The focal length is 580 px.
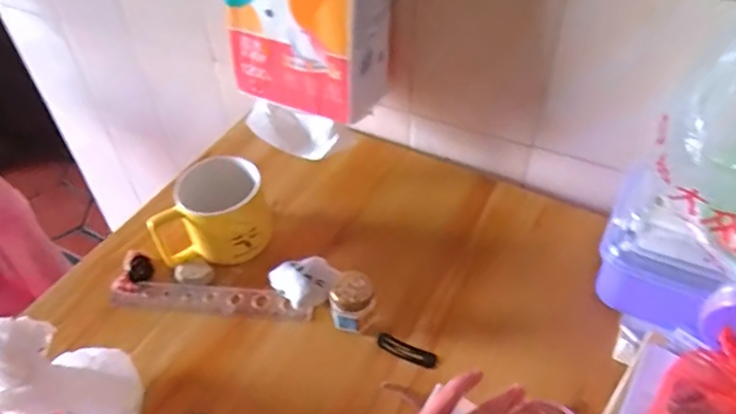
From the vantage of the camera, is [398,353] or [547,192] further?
[547,192]

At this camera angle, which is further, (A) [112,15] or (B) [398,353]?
(A) [112,15]

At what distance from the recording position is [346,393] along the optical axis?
0.518m

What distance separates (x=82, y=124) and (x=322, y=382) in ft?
3.252

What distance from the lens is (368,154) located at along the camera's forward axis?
2.378 ft

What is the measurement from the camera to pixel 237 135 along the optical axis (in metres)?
0.744

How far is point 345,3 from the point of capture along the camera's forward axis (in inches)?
20.74

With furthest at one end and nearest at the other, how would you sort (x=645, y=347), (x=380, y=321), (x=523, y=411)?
1. (x=380, y=321)
2. (x=645, y=347)
3. (x=523, y=411)

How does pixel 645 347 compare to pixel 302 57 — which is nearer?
pixel 645 347

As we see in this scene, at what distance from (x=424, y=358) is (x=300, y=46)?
12.98 inches

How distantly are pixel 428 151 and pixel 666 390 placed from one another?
0.389m

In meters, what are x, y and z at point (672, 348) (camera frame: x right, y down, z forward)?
(0.264, 0.123, 0.499)

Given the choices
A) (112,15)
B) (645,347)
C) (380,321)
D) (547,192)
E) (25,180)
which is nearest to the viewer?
(645,347)

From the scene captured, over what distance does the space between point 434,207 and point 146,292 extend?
328mm

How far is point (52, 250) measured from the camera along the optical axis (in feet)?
3.530

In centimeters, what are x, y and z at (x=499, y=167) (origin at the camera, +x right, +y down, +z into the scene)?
(15.8, -4.8, 69.5)

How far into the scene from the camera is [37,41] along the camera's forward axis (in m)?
1.077

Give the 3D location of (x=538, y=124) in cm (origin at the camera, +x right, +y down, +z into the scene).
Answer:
(18.8, -9.1, 63.5)

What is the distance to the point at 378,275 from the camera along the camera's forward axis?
0.604 meters

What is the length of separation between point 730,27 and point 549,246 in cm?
25.8

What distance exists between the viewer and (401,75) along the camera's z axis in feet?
2.208

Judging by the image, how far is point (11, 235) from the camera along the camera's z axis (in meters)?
1.028

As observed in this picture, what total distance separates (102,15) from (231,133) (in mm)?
471
